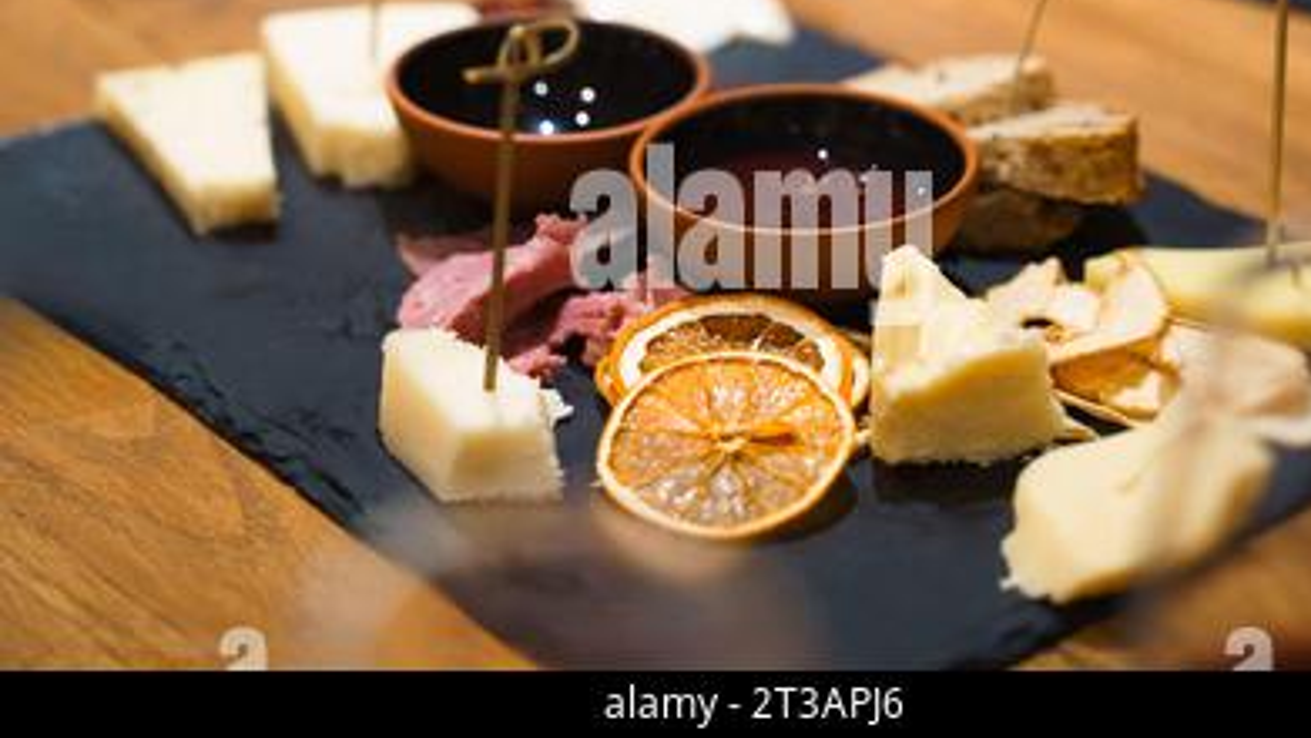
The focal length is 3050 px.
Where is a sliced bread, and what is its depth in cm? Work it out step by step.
Location: (1064, 155)
Edge pixels: (980, 149), (1138, 162)
Span in the image = √((1138 - 980)² + (162 - 149)²) = 159 px
Actual span ≈ 3.9 cm
Distance = focal length · actual span / span in the image = 3050 · 3.9 / 159 = 74.8 cm
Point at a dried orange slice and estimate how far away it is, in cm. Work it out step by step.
Location: (732, 337)
Edge pixels: (618, 340), (863, 353)
Span in the image = √((863 - 618)² + (353 - 340)²) = 245 px
Actual span ≈ 5.7 cm
Distance = focal length · actual span / span in the image = 3050 · 5.7 / 245 = 71.0 cm
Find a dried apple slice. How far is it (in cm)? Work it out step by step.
Location: (1118, 384)
Edge pixels: (1054, 370), (1171, 394)
Span in the image = √((1171 - 1054)² + (394 - 370)²) = 119 px
Actual span ≈ 2.7 cm
Distance = focal length · actual span / span in the image = 3050 · 2.7 / 119 = 69.2 cm
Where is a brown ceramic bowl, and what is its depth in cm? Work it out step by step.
Location: (813, 149)
Edge pixels: (635, 186), (977, 179)
Span in the image = √((977 - 635)² + (186 - 179)²) = 342 px
Actual span ≈ 8.5 cm
Distance = focal length · actual span / span in the image = 3050 · 8.5 / 342 = 75.8 cm
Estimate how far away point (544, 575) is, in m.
0.640
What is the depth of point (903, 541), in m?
0.648
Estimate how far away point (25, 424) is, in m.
0.694
